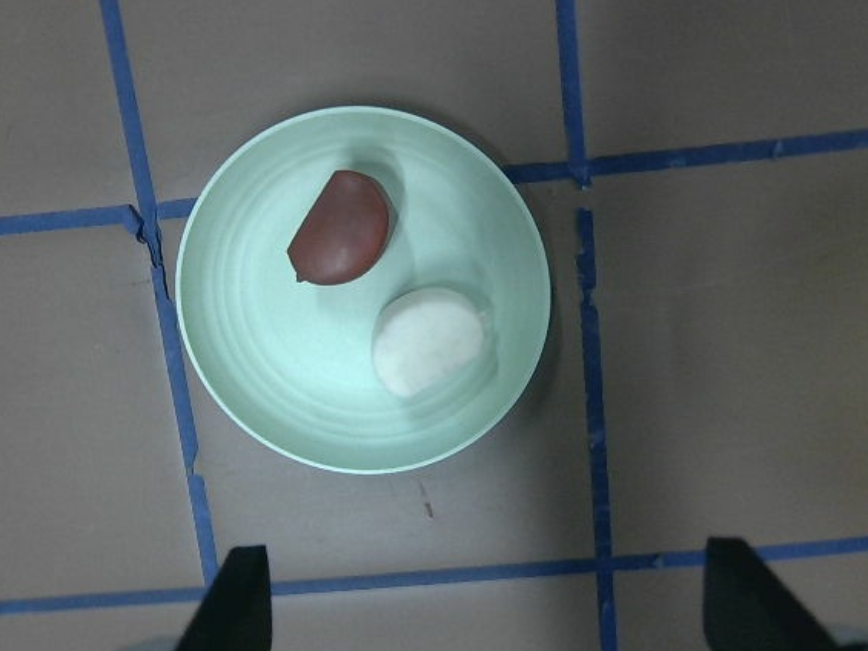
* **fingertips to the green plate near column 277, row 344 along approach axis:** 249mm
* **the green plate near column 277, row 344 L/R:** Left
